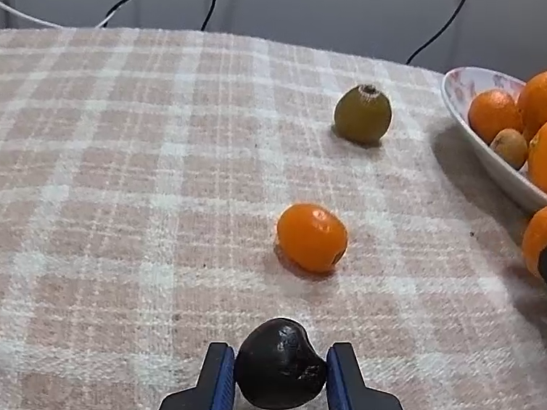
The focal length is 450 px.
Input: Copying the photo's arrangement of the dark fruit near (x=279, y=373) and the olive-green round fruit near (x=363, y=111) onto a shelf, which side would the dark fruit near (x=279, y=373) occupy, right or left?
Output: left
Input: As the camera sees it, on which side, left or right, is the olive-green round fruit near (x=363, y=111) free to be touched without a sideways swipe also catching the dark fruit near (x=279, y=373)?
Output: right
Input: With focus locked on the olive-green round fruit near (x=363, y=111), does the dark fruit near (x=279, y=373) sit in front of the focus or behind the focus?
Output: in front of the focus
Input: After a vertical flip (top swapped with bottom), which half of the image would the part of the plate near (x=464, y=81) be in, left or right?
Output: right
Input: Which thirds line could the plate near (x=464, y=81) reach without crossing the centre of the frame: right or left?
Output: right
